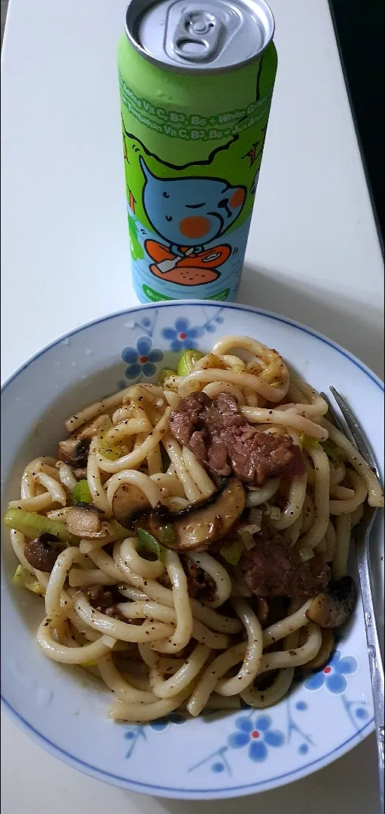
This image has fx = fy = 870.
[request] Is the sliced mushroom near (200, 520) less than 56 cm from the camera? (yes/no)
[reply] Yes
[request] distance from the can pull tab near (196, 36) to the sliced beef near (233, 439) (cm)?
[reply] 17 cm
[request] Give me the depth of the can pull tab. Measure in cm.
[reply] 36 cm
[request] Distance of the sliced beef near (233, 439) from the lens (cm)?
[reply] 40 cm
